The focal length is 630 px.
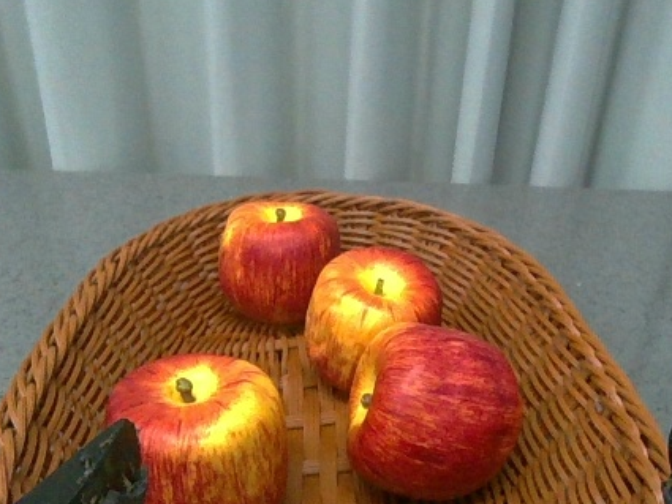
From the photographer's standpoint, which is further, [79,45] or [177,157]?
[177,157]

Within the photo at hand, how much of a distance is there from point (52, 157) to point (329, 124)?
0.28 meters

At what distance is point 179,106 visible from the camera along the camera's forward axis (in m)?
0.65

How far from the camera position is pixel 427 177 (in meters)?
0.68

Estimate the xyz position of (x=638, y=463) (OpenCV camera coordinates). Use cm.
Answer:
(10.2, 7.2, 20.9)

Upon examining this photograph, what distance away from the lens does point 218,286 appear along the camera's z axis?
0.39 metres

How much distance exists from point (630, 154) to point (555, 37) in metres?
0.15

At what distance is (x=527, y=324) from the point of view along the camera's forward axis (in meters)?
0.32

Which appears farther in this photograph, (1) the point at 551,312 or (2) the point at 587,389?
(1) the point at 551,312

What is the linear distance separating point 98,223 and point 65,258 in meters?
0.07

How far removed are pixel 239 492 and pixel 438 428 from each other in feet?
0.24

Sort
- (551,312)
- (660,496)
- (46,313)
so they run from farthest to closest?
(46,313) > (551,312) > (660,496)

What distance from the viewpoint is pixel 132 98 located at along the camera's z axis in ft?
2.10

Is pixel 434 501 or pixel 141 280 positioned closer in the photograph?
pixel 434 501

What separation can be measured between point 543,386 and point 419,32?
1.405ft

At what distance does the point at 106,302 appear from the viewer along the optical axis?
12.37 inches

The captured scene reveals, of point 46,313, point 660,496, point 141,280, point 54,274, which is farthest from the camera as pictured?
point 54,274

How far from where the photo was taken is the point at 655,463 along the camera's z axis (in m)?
0.21

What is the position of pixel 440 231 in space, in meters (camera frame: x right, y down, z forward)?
(0.064, -0.012, 0.391)

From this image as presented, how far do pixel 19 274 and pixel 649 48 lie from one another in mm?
586

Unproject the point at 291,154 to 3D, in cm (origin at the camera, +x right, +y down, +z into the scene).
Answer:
(-4.7, -10.3, 67.9)

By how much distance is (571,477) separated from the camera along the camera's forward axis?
236 mm

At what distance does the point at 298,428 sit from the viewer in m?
0.30
